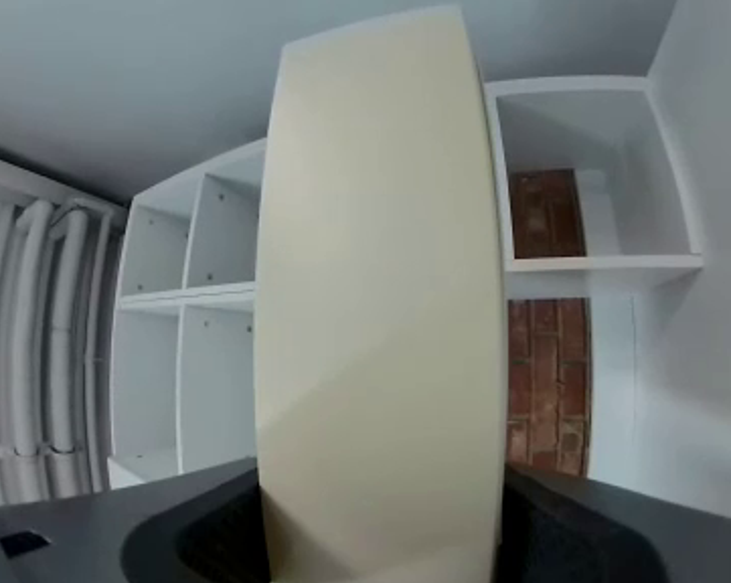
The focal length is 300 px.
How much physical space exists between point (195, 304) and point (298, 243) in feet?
1.94

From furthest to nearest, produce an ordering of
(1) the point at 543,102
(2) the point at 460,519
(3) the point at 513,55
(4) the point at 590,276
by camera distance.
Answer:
(3) the point at 513,55
(1) the point at 543,102
(4) the point at 590,276
(2) the point at 460,519

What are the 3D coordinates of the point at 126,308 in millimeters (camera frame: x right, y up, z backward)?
(-619, -34, -689)

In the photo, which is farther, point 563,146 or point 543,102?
point 563,146

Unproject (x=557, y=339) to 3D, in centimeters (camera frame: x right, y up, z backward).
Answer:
(40.9, -9.7, -57.5)

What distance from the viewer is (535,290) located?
455mm

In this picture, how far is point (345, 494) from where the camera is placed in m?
0.06

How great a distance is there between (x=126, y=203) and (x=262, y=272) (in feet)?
6.29

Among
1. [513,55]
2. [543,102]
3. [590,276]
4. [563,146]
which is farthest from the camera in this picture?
[513,55]

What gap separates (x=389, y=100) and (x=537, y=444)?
2.306 feet

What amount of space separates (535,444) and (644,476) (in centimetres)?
23.6

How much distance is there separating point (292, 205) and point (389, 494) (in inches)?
2.97

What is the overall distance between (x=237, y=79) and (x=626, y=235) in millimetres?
1000

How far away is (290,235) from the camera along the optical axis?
78 mm

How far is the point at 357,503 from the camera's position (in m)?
0.06

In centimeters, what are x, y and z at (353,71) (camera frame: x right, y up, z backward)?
(-0.4, 6.5, -8.1)

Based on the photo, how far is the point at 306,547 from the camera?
0.200 feet

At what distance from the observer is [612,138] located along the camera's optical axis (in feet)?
1.40

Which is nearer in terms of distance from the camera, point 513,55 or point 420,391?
point 420,391

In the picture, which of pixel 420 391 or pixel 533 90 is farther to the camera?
pixel 533 90

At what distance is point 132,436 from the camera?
67.4 centimetres

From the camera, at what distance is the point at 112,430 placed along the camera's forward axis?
2.079 ft

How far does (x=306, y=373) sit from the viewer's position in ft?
0.23
